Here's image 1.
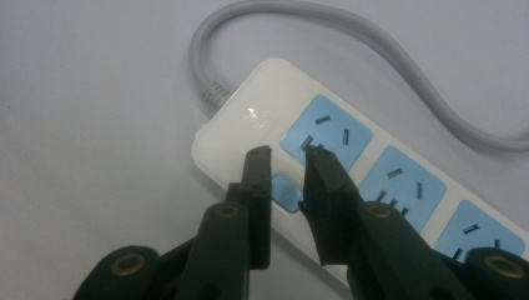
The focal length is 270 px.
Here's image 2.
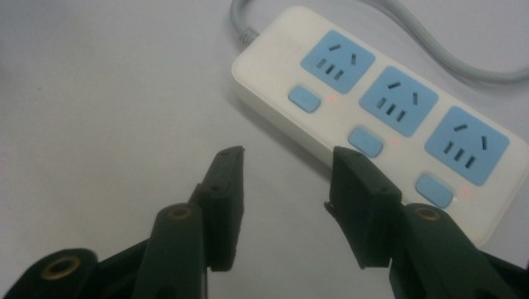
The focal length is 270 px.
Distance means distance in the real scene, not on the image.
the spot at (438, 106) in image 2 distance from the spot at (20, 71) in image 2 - 11.4 inches
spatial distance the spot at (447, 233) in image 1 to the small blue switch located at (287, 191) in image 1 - 3.0 inches
